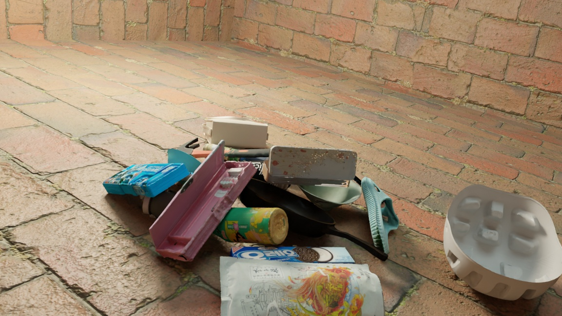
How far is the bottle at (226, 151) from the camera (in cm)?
129.7
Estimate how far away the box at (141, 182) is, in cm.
97.2
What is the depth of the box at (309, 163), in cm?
108.2
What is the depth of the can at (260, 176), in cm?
114.1
